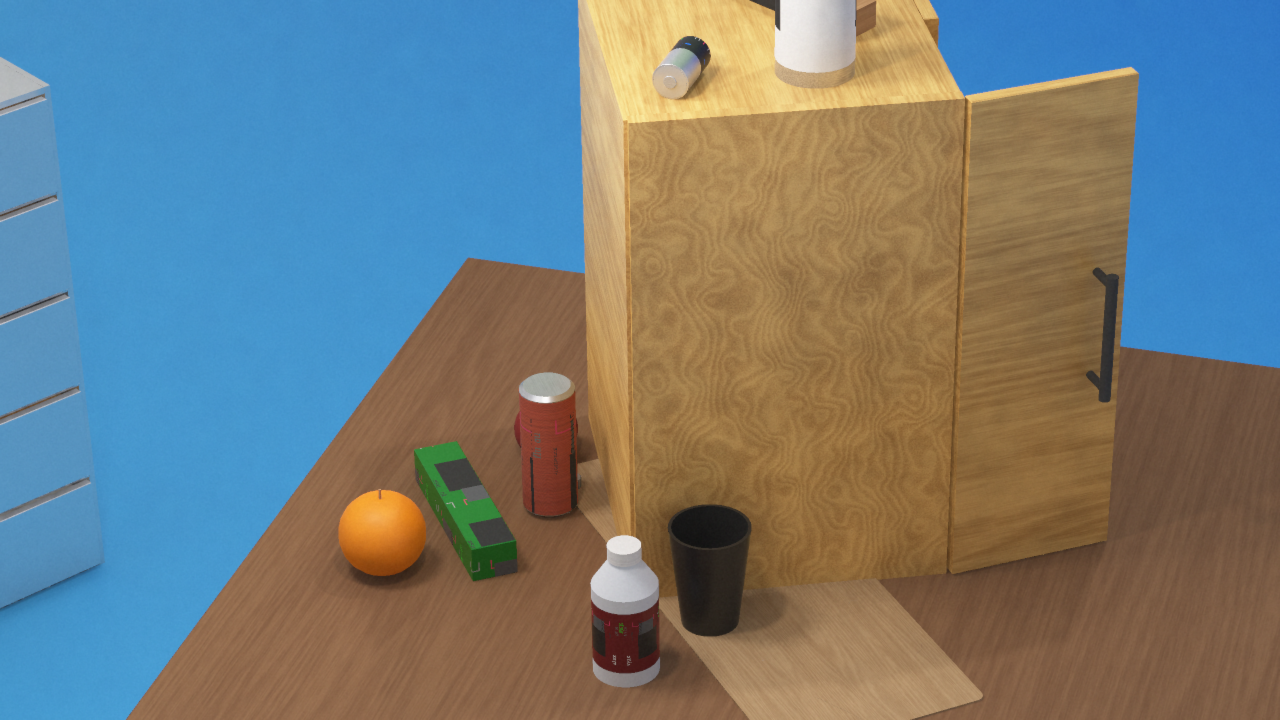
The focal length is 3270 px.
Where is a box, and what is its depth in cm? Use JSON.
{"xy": [465, 511], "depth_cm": 306.0}
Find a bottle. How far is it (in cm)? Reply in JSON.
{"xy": [625, 617], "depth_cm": 283.7}
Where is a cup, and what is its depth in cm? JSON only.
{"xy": [709, 566], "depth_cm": 288.8}
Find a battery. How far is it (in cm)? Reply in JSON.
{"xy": [681, 67], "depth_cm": 277.1}
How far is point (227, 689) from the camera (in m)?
2.881
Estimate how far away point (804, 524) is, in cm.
297.4
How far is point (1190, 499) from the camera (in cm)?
312.7
